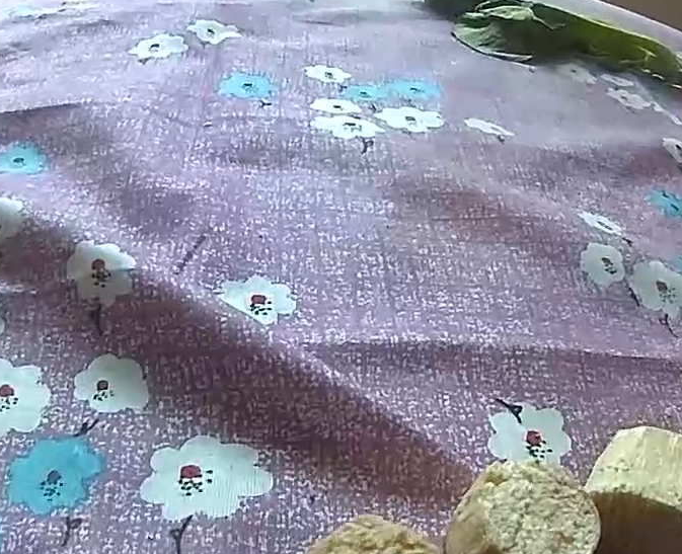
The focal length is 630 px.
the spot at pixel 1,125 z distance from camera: 22.7 cm
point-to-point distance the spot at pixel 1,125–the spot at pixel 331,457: 19.7 cm
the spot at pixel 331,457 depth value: 13.3 cm
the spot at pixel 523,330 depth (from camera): 17.5 cm
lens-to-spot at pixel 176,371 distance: 14.3 cm
